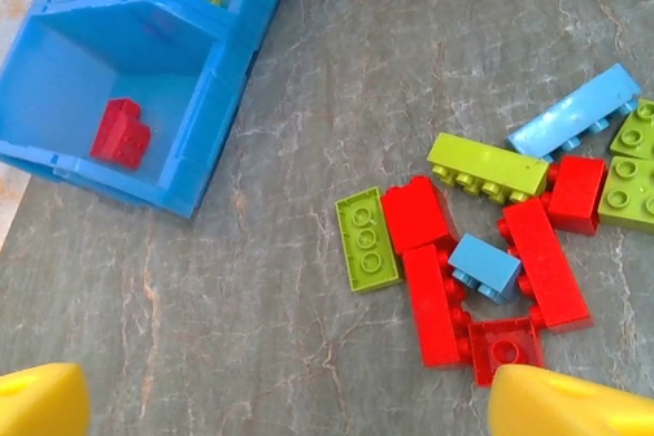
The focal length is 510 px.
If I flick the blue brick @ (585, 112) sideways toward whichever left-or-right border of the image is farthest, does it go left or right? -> left
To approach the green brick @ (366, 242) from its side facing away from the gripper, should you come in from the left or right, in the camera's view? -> right
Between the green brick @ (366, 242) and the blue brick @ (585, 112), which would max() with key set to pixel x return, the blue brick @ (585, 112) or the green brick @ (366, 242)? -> the blue brick
